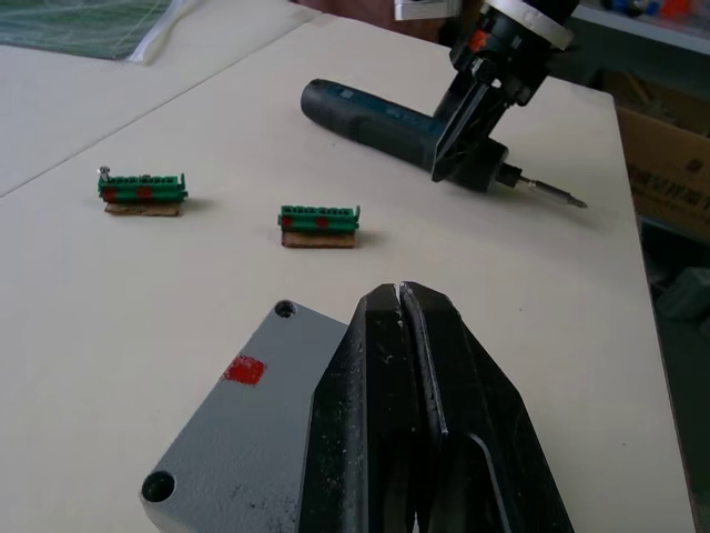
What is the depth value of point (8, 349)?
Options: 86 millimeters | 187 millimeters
187 millimeters
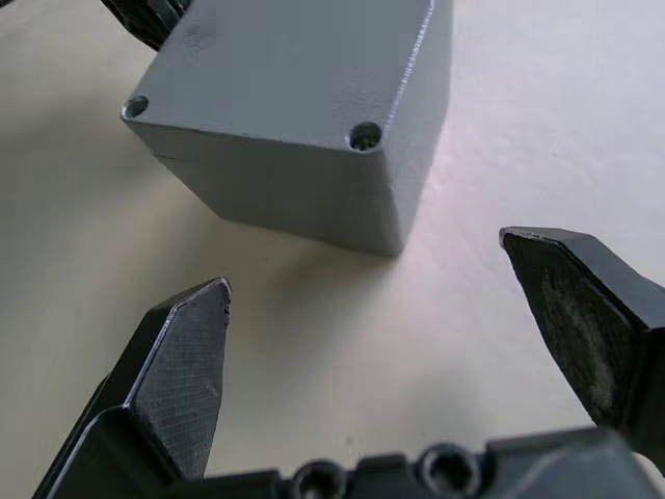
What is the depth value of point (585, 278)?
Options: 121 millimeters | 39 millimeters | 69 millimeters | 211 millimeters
69 millimeters
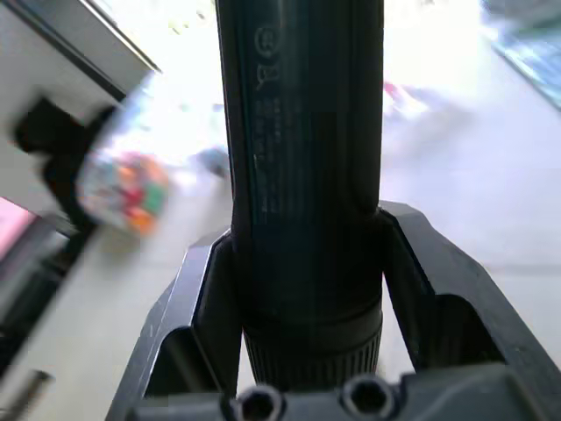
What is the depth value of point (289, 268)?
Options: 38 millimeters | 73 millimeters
73 millimeters
